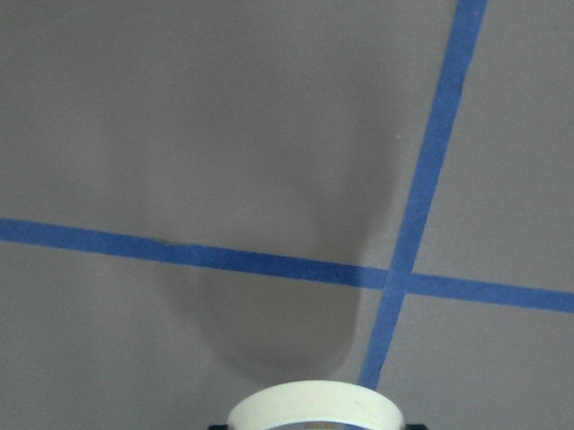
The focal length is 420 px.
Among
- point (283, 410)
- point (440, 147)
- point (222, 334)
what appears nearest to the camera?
point (283, 410)

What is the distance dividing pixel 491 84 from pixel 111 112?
134mm

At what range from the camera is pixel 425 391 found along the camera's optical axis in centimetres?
19.6

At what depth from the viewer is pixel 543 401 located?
0.20m

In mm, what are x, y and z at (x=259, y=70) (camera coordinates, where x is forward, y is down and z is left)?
(143, -50, 9)

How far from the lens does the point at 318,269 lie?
171 mm

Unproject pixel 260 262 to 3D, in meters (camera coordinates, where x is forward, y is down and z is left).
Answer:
(0.169, 0.018, 0.011)

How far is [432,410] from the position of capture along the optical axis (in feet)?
0.66

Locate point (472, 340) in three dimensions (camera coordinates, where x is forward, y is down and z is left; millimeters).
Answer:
(186, 56, -83)

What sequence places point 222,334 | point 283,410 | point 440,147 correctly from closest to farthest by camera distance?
1. point 283,410
2. point 440,147
3. point 222,334

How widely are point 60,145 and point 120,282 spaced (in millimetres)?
59

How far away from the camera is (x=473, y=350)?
18.8 cm

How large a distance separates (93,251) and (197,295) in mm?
45

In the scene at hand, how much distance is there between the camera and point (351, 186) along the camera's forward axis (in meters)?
0.16

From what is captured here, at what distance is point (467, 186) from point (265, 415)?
0.362ft

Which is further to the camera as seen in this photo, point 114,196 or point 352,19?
point 114,196

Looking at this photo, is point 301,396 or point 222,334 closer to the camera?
point 301,396

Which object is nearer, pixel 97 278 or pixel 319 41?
pixel 319 41

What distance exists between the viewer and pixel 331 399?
0.437 ft

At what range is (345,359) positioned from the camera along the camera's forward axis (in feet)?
0.61

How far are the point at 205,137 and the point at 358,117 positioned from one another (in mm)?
55

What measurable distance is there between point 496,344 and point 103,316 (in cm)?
17.4

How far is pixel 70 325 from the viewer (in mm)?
180
